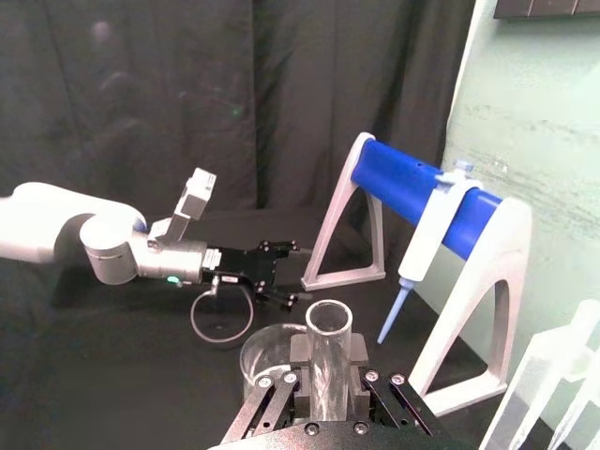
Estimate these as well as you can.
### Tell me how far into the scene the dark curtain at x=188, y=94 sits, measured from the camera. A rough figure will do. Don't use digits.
thirty-one inches

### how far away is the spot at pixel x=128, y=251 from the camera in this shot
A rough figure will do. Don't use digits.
eighteen inches

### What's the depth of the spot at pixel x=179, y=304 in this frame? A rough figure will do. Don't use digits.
twenty-three inches

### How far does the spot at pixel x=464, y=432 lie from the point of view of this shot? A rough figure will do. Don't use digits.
seventeen inches

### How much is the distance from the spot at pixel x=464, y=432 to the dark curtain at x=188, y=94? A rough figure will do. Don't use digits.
thirty inches

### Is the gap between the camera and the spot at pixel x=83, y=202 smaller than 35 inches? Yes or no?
yes

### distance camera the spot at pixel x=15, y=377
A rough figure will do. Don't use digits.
eighteen inches

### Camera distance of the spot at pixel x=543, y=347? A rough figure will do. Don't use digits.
twelve inches

